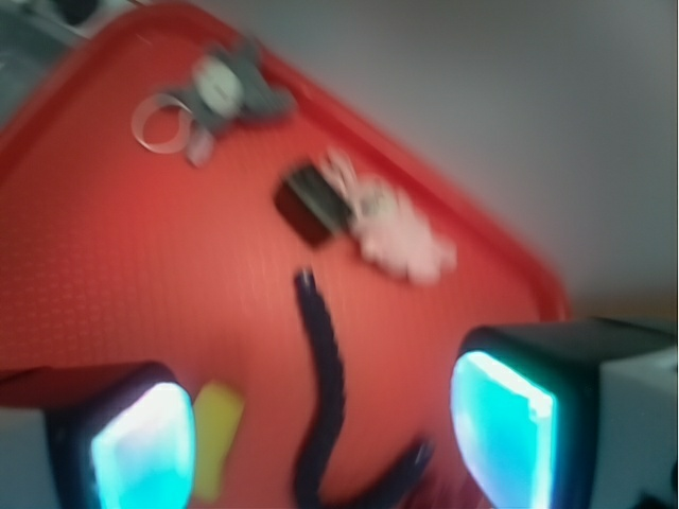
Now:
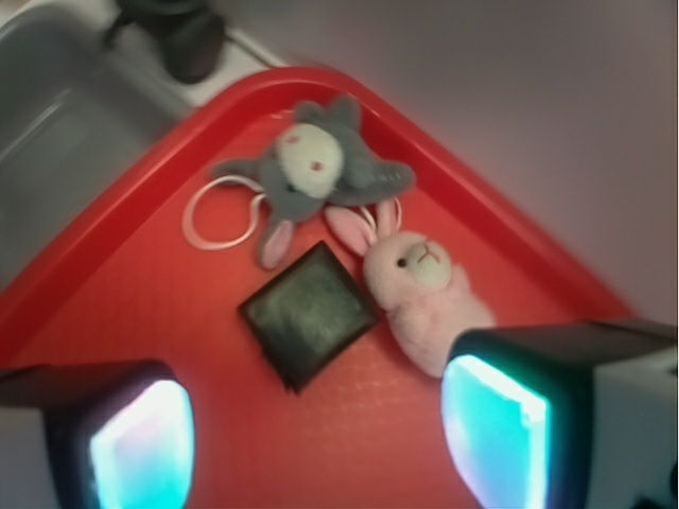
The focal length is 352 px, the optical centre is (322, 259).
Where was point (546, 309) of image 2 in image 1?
[307, 142]
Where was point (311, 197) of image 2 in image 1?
moved
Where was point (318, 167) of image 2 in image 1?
moved
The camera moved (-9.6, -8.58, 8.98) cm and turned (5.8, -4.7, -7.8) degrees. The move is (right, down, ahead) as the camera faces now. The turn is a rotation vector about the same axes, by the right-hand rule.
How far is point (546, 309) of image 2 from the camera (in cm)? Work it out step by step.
In image 1: (307, 142)
Lens distortion: too large to triangulate
Depth ~ 17.7 cm
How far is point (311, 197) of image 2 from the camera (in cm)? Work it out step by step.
In image 1: it moved, so can't triangulate
Depth ~ 14.9 cm
